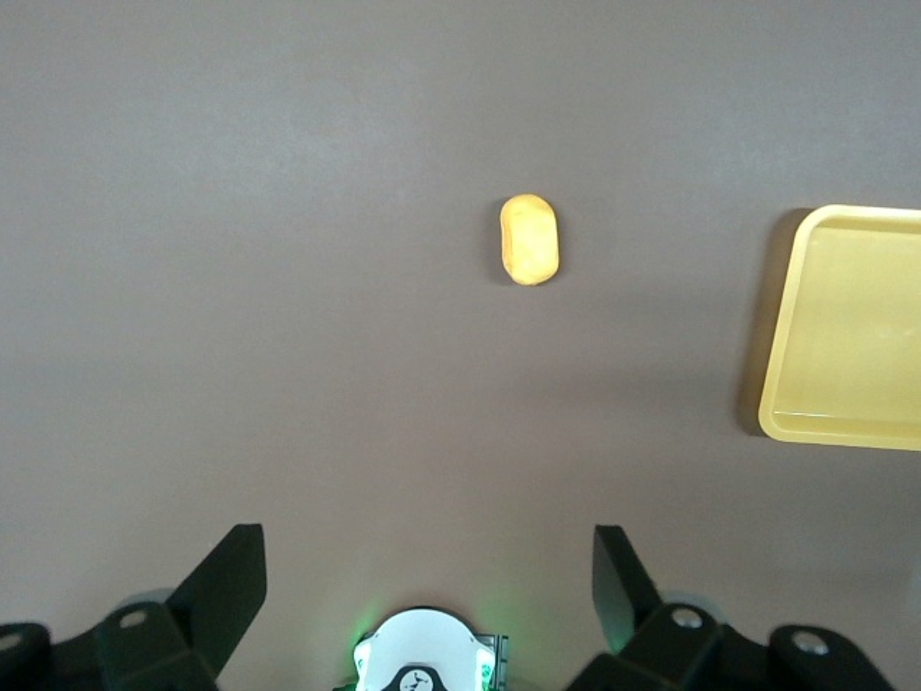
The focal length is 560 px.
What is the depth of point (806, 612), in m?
0.706
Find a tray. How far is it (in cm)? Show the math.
Pixel: (842, 382)
Endpoints: (838, 443), (854, 206)
Apparent size = sqrt((854 - 838)^2 + (443 - 206)^2) = 238 px
Physical size: about 26.3 cm
Depth = focal length * physical size / apparent size = 560 * 26.3 / 238 = 61.9 cm
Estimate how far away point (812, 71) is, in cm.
55.9
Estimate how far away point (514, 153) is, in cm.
59.5
